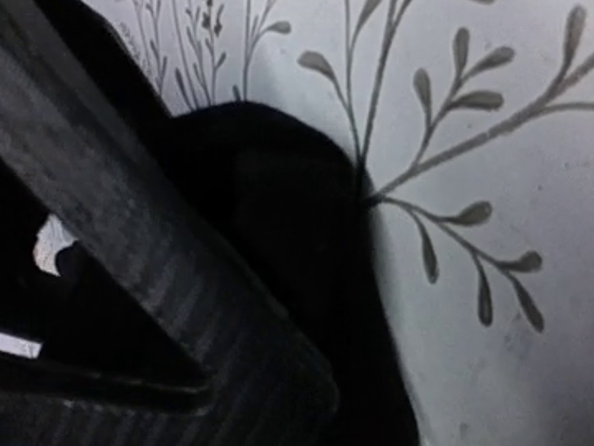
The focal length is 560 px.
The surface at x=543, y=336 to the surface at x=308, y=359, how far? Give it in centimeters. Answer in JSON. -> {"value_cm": 3.1}
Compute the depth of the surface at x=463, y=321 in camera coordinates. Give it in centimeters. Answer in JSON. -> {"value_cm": 7.9}
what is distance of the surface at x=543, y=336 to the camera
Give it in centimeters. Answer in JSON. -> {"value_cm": 6.8}
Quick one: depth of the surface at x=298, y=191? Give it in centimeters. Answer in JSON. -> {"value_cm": 8.9}
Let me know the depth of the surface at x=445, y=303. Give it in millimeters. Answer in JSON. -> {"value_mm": 81}
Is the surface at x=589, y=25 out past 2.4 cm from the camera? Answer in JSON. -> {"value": true}
